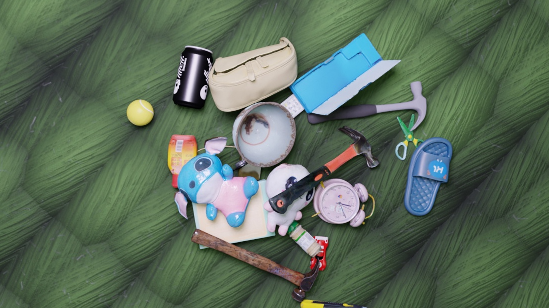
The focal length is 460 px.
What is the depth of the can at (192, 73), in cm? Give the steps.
Edge pixels: (199, 47), (187, 107)
Actual span ≈ 15.3 cm
Span in pixels = √((199 − 187)² + (107 − 47)²) = 61 px
Distance from the camera = focal length × actual span ÷ span in pixels = 460 × 15.3 ÷ 61 = 115.4 cm
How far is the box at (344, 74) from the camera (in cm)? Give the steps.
Edge pixels: (300, 106), (378, 51)
Actual span ≈ 23.5 cm
Span in pixels = √((378 − 300)² + (106 − 51)²) = 95 px
Distance from the camera = focal length × actual span ÷ span in pixels = 460 × 23.5 ÷ 95 = 113.8 cm
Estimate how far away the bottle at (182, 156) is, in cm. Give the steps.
Edge pixels: (179, 134), (176, 188)
Actual span ≈ 13.6 cm
Span in pixels = √((179 − 176)² + (188 − 134)²) = 54 px
Distance from the camera = focal length × actual span ÷ span in pixels = 460 × 13.6 ÷ 54 = 115.9 cm
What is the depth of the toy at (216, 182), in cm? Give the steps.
Edge pixels: (213, 138), (213, 220)
Actual span ≈ 19.6 cm
Span in pixels = 220 − 138 = 82 px
Distance from the camera = focal length × actual span ÷ span in pixels = 460 × 19.6 ÷ 82 = 110.0 cm
